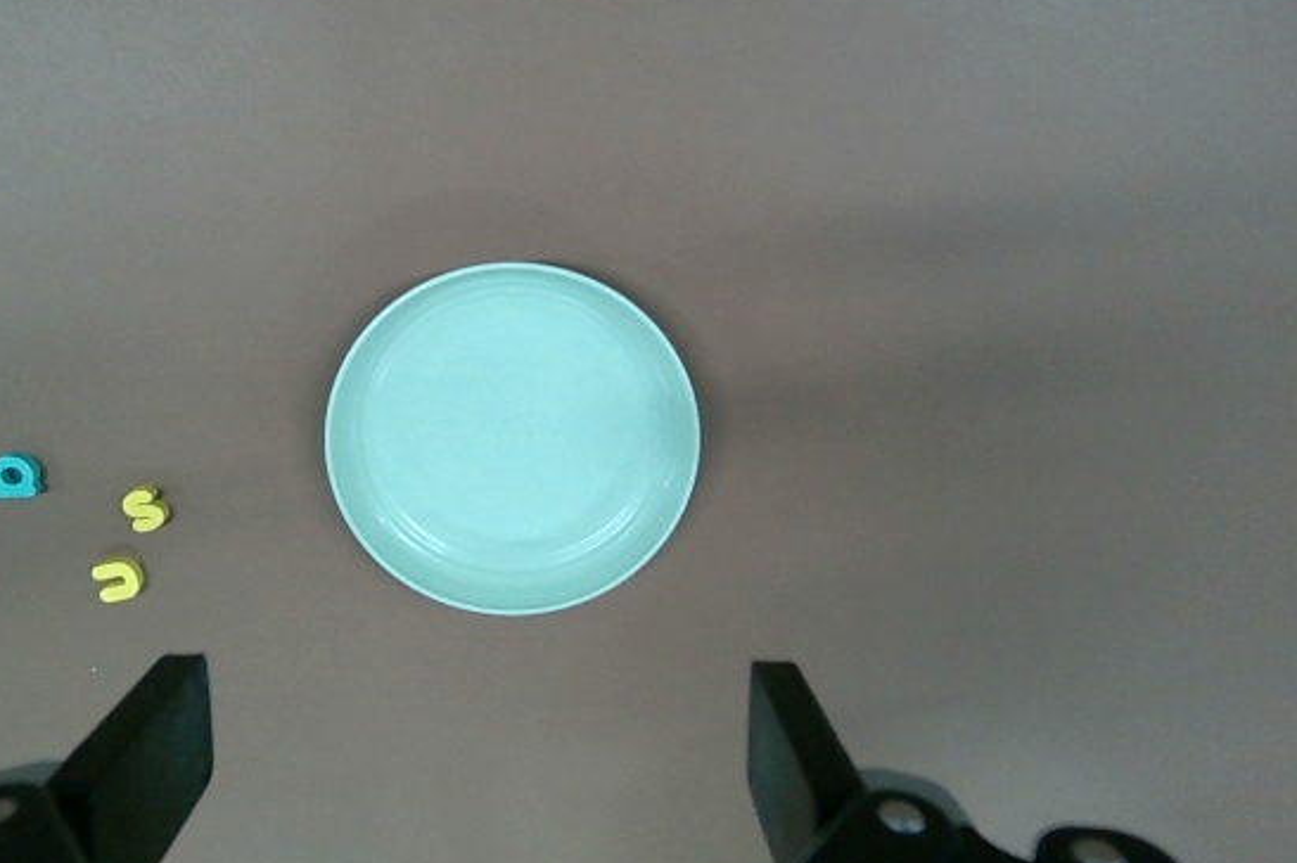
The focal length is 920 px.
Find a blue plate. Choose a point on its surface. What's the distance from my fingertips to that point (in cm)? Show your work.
Where the fingertips would meet: at (488, 681), depth ≈ 16.4 cm
Blue plate: at (513, 427), depth ≈ 50.5 cm
Forward = object depth - fingertip depth = 50.5 - 16.4 = 34.1 cm
Right of the fingertips ≈ -0.9 cm
Down from the fingertips ≈ -1.6 cm
Straight-line distance = sqrt(forward^2 + right^2 + down^2) = sqrt(34.1^2 + (-0.9)^2 + (-1.6)^2) = 34.1 cm
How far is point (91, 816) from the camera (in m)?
0.113
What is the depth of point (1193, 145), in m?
0.474
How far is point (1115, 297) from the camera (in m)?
0.494
